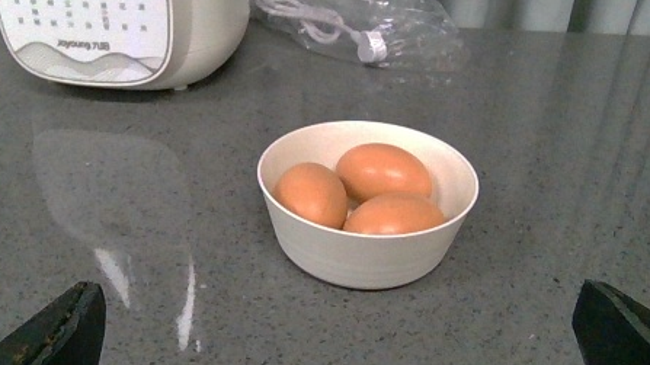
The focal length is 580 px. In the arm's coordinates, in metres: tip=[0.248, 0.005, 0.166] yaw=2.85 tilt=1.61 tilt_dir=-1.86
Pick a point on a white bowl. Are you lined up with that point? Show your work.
White bowl: pixel (370, 234)
Spot straight below the gripper: below the picture
Offset right in the picture ~ 0.030 m
Offset up in the picture ~ 0.144 m
Picture right, in the arm's axes = (cos(yaw), sin(yaw)) = (cos(2.85), sin(2.85)) = (-0.958, 0.287)
Picture up, in the arm's axes = (-sin(yaw), cos(yaw)) = (-0.287, -0.958)
Move = offset right * picture right + offset up * picture up = 0.030 * (-0.958, 0.287) + 0.144 * (-0.287, -0.958) = (-0.070, -0.129) m
Goal = tip + move = (0.248, 0.005) + (-0.070, -0.129) = (0.178, -0.124) m
Distance to move = sqrt((-0.070)**2 + (-0.129)**2) = 0.147 m
Lined up (within 0.02 m)? 0.147 >= 0.02, so no
